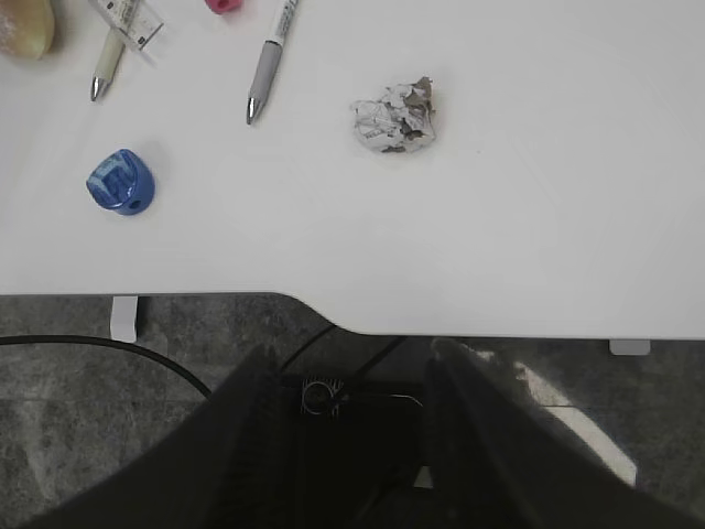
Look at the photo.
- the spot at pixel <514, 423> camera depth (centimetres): 8.4
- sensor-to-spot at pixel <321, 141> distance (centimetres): 34.1
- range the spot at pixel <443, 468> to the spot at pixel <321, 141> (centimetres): 26.3
